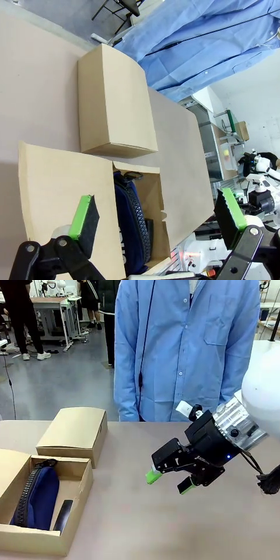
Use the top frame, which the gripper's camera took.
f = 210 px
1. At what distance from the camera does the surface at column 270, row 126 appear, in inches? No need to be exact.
113 inches
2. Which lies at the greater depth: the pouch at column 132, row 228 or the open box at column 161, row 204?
the open box
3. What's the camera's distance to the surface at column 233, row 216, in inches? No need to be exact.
4 inches
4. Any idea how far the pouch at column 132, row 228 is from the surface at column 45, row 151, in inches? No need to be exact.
9 inches
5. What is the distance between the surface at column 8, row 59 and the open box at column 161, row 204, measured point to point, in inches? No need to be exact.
19 inches
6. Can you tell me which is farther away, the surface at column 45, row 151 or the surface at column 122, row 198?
the surface at column 122, row 198
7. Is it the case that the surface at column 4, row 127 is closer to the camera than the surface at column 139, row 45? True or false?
true
